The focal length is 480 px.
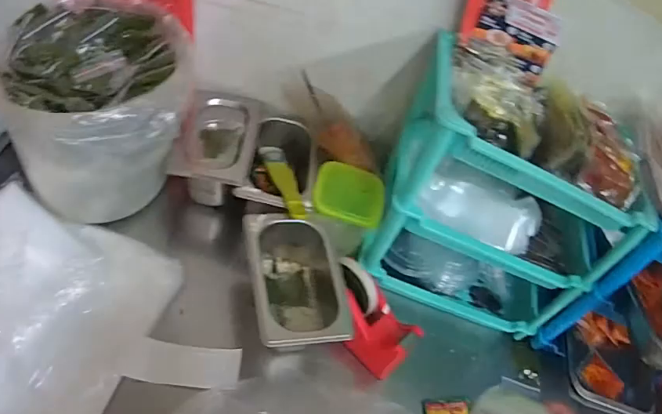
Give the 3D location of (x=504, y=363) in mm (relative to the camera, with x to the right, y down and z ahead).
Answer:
(285, 235, 701)

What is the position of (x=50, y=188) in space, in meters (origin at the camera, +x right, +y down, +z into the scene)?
(-0.363, -0.030, 0.554)

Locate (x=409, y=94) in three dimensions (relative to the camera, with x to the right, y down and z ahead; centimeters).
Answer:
(11.2, -15.3, 64.3)

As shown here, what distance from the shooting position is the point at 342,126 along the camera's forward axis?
67.8cm

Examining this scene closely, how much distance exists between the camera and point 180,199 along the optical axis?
2.360 ft

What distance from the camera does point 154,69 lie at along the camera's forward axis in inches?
21.53

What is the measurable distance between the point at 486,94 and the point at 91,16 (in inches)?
20.01

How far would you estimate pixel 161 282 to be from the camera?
23.88 inches

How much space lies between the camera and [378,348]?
0.601m

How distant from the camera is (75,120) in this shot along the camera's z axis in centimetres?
44.1

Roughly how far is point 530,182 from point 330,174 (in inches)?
11.02

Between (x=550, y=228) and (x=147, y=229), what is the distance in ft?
1.975

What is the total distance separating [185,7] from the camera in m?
0.578

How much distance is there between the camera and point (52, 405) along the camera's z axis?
45.8cm

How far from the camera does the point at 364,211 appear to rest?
2.149 feet
